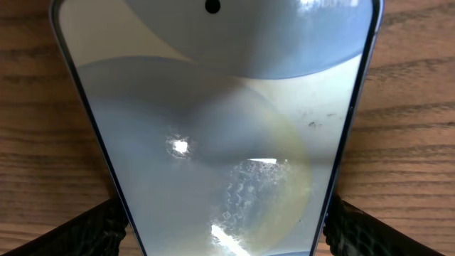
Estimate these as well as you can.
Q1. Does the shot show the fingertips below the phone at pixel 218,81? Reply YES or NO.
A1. YES

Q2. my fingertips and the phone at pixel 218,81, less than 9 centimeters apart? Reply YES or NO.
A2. YES

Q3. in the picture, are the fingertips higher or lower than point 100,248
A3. higher

